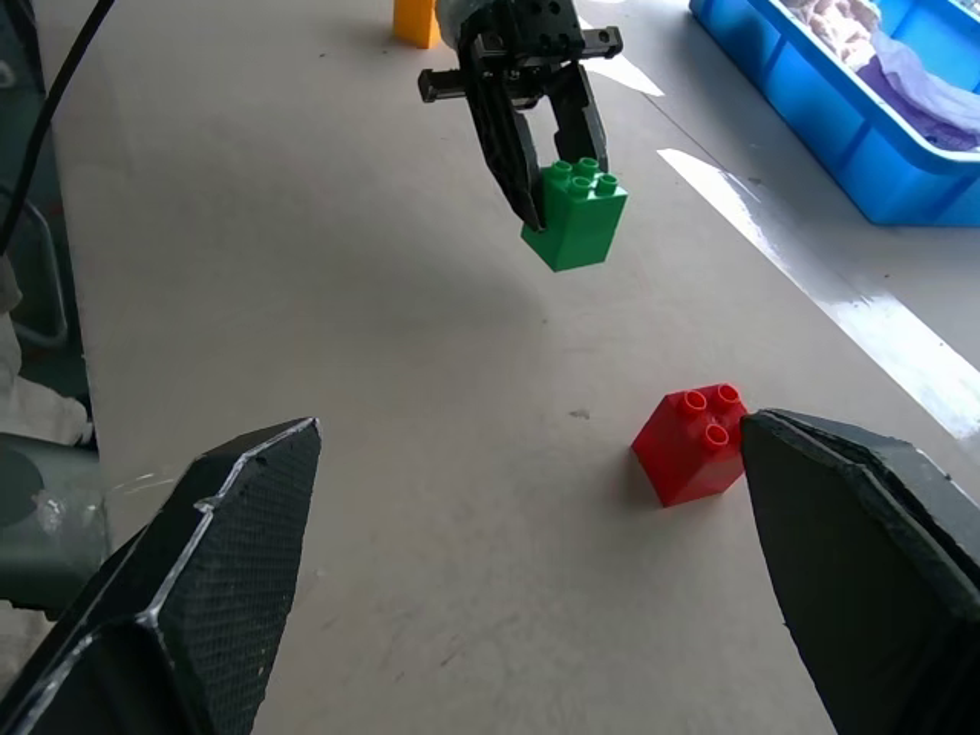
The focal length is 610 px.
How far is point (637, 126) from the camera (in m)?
0.423
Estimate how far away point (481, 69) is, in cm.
26.6
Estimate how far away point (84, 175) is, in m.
0.297
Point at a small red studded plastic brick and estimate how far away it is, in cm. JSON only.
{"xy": [689, 444], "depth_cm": 21.6}
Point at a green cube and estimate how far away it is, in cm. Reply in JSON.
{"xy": [584, 198], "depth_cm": 26.1}
